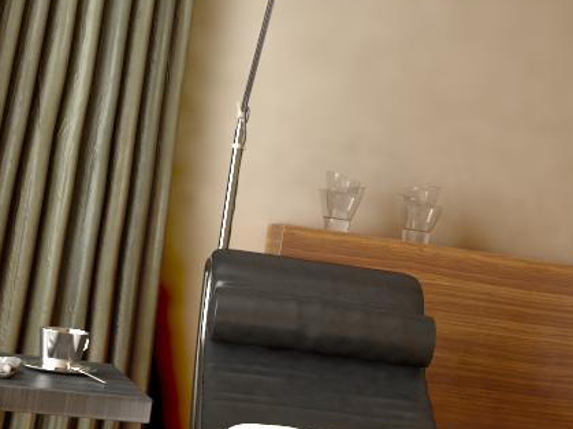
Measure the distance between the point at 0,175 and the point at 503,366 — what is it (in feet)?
5.42

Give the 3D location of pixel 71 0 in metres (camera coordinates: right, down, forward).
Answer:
(-0.63, -0.63, 3.56)

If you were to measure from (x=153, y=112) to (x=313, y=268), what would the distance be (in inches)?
36.1

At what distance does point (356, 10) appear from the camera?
13.9ft

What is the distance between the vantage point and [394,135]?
4.24 m

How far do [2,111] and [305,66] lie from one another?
1.19m

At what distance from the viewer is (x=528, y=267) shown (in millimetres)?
3845

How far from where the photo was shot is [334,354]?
9.92ft

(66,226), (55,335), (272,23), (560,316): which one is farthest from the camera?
(272,23)

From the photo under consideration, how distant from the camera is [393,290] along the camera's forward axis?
126 inches

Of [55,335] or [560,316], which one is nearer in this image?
[55,335]

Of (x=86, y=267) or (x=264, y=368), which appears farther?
(x=86, y=267)

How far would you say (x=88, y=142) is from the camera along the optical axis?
12.1 ft

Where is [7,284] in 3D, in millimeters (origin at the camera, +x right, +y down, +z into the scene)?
(-802, 200, 3550)

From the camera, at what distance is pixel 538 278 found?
3.85 m

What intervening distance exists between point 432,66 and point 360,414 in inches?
68.2

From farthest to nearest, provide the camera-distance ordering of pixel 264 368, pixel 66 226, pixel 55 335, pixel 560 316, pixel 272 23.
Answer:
pixel 272 23 > pixel 560 316 > pixel 66 226 > pixel 264 368 > pixel 55 335

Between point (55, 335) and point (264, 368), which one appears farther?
point (264, 368)

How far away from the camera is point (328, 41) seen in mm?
4216

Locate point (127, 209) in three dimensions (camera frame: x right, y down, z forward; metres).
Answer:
(-0.49, -0.02, 3.82)

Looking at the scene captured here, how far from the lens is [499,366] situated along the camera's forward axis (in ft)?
12.6

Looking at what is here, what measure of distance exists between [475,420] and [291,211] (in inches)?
37.5

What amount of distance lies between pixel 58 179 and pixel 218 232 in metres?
0.72
